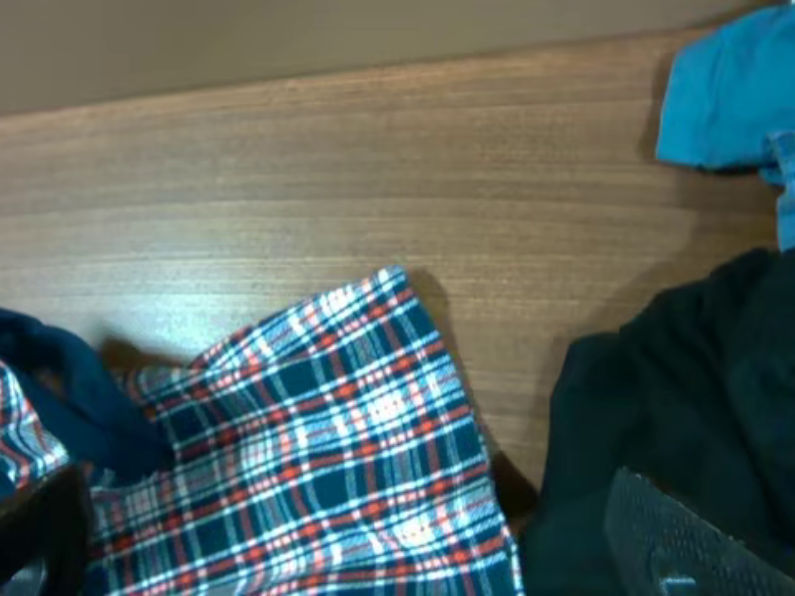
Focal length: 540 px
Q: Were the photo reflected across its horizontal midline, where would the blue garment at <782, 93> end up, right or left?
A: Right
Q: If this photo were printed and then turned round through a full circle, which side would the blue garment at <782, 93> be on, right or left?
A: Right
